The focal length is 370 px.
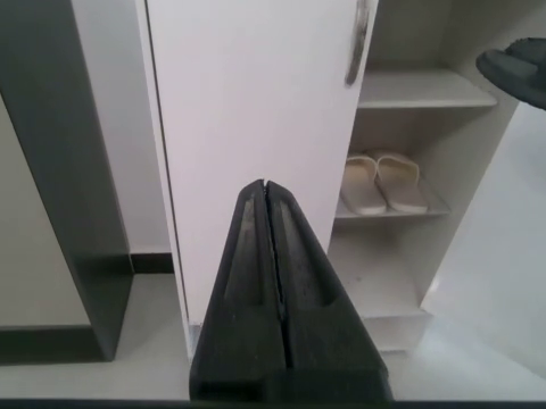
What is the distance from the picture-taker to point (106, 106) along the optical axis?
68.7 cm

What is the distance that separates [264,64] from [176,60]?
0.315 feet

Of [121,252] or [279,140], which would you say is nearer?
[279,140]

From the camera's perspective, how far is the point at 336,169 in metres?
0.502

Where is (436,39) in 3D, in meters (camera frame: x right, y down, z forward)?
(0.284, -0.291, 0.687)

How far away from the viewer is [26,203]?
49.3 centimetres

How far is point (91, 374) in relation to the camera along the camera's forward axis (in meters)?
0.716

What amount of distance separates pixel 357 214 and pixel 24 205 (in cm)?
51.2

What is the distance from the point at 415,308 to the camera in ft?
2.430

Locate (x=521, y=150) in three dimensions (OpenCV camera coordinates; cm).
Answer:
(33.0, -7.2, 53.1)

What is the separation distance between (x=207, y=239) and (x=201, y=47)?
0.267m

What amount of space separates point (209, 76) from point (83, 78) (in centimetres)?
35.3

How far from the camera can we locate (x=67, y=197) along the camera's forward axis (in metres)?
0.559

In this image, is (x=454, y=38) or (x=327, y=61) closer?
(x=327, y=61)

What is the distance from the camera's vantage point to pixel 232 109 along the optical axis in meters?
0.437

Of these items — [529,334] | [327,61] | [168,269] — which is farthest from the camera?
[168,269]

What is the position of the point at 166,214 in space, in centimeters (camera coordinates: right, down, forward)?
(-14.8, 1.3, 50.3)

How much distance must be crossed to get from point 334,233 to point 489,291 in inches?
13.14

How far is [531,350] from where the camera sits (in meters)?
0.644

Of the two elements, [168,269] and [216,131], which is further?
[168,269]

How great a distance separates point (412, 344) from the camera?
796 millimetres

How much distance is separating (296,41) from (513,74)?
0.201 metres

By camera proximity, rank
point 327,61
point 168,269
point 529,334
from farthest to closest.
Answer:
point 168,269, point 529,334, point 327,61
